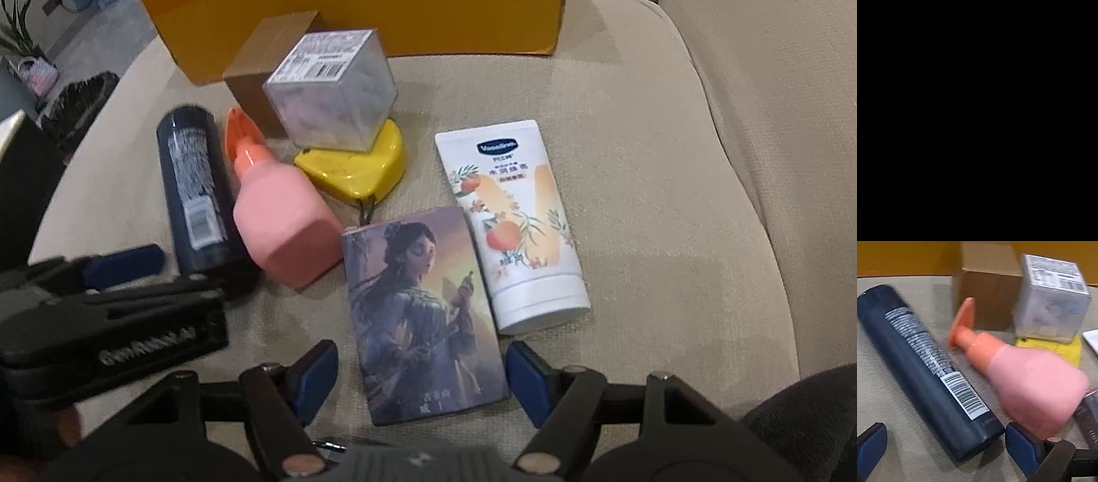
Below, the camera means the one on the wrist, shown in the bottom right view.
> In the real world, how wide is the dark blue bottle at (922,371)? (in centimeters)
Somewhere near 3.3 centimeters.
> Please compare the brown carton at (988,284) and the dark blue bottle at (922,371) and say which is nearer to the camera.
The dark blue bottle, I think.
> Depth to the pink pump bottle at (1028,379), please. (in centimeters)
14.9 centimeters.
